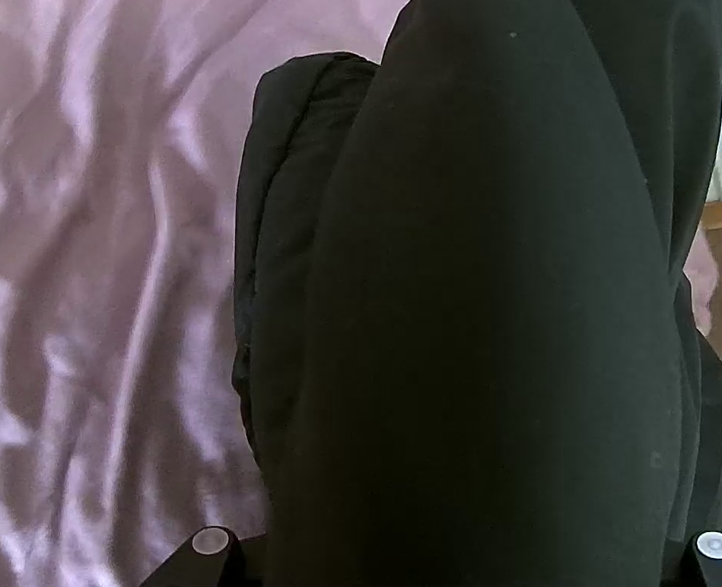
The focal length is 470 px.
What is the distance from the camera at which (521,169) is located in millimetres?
61

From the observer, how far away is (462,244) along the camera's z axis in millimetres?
60

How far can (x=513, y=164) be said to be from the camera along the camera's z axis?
6.1cm

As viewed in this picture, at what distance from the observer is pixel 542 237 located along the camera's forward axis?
0.058 m

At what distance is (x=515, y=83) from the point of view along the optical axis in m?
0.064

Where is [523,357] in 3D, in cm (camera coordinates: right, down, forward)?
(2.0, 0.8, 5.5)

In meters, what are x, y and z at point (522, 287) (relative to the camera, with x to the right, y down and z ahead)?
(0.020, -0.001, 0.057)

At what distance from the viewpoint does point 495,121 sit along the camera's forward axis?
6.3cm

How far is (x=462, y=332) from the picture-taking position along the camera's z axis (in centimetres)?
5.7

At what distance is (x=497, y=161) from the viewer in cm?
6.2

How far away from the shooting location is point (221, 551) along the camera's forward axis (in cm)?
6.7
